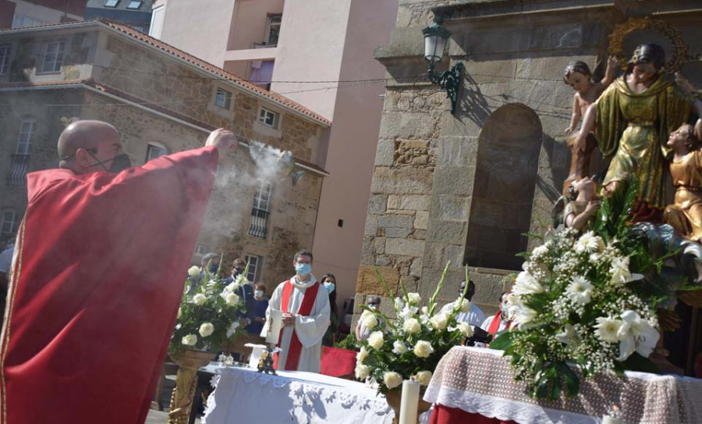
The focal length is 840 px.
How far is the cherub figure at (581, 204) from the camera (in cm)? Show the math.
Edges: (590, 177), (576, 230)
Physical size ≈ 38.6 cm
Size in pixels = √((590 - 576)² + (230 - 177)²) = 55 px
Depth = focal length · physical size / size in pixels = 840 · 38.6 / 55 = 589.5 cm
